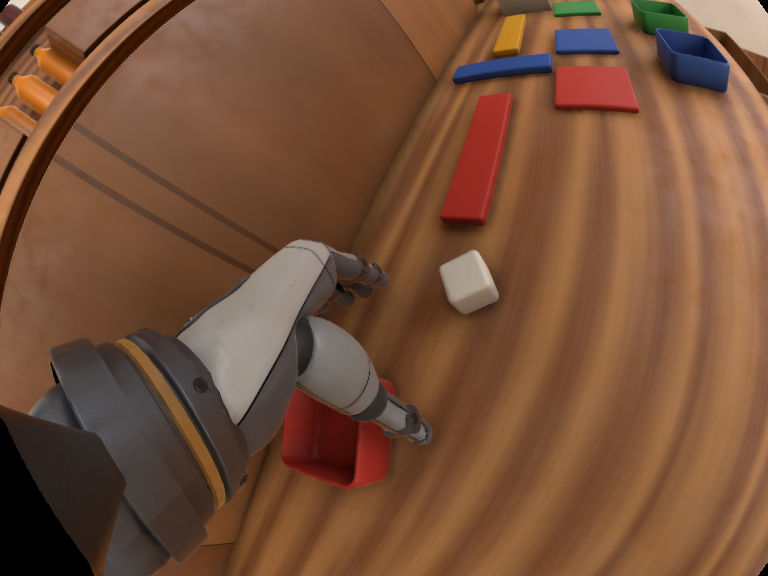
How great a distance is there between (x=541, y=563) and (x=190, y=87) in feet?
1.302

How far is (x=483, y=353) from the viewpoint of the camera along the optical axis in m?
0.178

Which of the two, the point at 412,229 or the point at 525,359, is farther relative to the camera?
the point at 412,229

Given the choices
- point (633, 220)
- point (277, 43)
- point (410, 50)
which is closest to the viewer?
point (633, 220)

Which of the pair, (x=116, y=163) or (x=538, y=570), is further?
(x=116, y=163)

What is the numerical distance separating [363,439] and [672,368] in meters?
0.197

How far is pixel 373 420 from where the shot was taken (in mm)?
124

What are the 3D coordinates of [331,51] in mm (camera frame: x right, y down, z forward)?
(-53, -239, 214)

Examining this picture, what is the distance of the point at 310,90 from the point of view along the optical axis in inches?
8.39

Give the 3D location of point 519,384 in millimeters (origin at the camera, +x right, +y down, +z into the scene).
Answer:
(84, 60, 156)

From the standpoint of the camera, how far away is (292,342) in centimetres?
8.7

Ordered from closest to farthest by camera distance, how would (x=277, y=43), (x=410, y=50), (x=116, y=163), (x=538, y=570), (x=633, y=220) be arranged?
1. (x=538, y=570)
2. (x=116, y=163)
3. (x=633, y=220)
4. (x=277, y=43)
5. (x=410, y=50)

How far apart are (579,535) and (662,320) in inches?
5.43

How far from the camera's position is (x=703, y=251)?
10.2 cm

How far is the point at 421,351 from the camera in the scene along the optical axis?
8.07 inches

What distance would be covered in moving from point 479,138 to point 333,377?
25.1 cm

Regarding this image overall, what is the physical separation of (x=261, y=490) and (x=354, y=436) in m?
0.157

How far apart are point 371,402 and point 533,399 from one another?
0.103 meters

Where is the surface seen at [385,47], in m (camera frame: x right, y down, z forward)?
(0.002, -0.294, 0.260)

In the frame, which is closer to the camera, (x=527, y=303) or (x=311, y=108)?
(x=527, y=303)

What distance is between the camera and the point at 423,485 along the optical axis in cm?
16.1

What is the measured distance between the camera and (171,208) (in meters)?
0.157

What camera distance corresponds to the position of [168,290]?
166 mm
